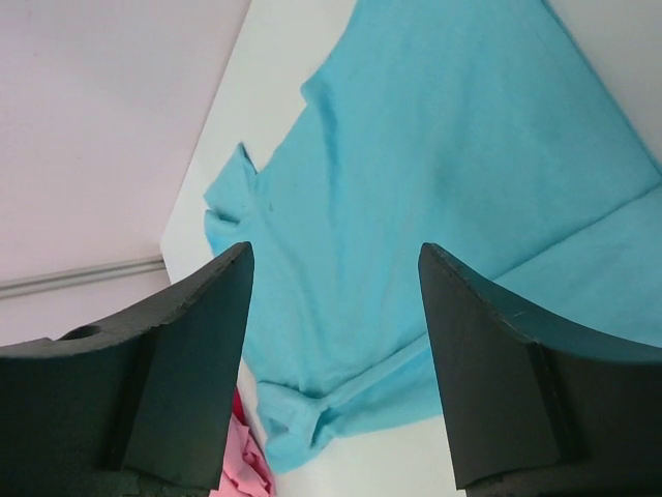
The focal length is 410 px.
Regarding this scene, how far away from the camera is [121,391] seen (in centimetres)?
7.2

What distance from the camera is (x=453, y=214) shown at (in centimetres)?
33.5

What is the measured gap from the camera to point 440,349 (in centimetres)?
12.7

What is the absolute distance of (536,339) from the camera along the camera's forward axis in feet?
0.236

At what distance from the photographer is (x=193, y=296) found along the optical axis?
102 millimetres

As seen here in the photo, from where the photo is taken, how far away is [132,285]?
0.851 meters

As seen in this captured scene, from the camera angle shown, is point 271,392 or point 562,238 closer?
point 562,238

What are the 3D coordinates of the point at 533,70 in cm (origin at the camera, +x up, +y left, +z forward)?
(12.1, -14.2, 28.0)

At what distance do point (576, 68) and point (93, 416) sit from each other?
0.314m

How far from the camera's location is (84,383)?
0.200 feet

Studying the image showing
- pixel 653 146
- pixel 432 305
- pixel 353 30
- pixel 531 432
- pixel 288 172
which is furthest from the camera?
pixel 288 172

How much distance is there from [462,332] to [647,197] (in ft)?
0.669

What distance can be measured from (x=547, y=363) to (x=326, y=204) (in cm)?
39.9

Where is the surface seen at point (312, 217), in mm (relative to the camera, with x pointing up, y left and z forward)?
(28, 25, 481)

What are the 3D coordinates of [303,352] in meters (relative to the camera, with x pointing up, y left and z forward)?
(-0.145, 0.039, 0.513)

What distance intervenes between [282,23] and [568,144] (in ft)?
1.221

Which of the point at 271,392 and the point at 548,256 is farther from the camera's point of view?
the point at 271,392

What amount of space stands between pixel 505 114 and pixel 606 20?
7.8 cm

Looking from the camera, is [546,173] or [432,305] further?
[546,173]

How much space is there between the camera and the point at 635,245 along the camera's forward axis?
0.238m

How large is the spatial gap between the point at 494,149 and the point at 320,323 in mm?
285

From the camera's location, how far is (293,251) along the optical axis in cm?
52.0

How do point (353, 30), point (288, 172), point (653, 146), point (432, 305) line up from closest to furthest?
point (432, 305) < point (653, 146) < point (353, 30) < point (288, 172)
